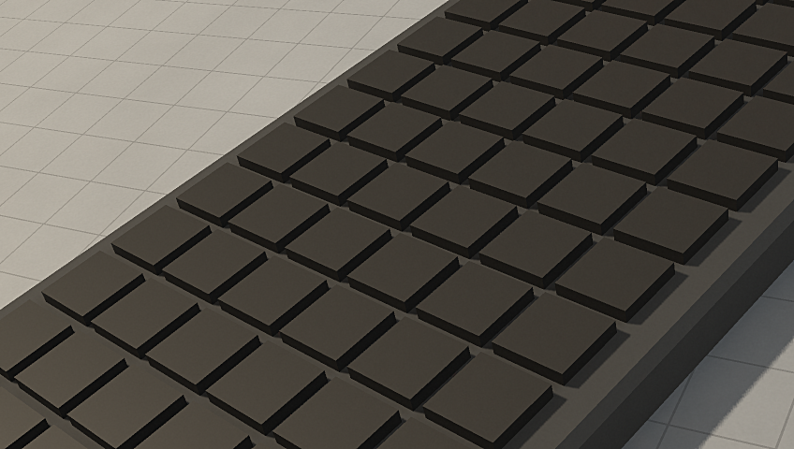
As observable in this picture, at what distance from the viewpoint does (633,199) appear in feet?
0.832

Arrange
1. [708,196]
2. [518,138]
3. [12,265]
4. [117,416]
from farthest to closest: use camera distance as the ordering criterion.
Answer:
[12,265] → [518,138] → [708,196] → [117,416]

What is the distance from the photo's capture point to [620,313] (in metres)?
0.227

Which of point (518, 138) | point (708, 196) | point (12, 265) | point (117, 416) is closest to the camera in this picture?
point (117, 416)

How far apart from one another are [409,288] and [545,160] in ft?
0.156

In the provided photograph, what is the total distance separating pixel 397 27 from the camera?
0.370 meters

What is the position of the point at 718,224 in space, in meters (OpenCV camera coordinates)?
(0.063, 0.000, 0.242)

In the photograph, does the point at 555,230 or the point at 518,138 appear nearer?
the point at 555,230

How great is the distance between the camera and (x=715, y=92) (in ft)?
0.908

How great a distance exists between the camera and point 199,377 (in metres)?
0.234

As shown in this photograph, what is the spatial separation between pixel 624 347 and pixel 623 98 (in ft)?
0.260

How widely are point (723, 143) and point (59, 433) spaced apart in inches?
5.73

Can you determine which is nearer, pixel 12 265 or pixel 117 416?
pixel 117 416

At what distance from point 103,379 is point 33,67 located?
0.185 m

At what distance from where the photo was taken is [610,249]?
0.240 metres

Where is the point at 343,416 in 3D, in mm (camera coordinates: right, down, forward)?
(-9, 34, 218)

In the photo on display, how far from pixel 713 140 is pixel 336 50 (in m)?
0.137

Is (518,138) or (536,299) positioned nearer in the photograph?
(536,299)

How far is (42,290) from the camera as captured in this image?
26.7cm

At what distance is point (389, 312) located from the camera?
0.781 feet

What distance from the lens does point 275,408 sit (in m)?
0.223

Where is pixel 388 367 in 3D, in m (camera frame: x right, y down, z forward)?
(-0.002, 0.026, 0.226)

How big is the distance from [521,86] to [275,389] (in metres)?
0.110
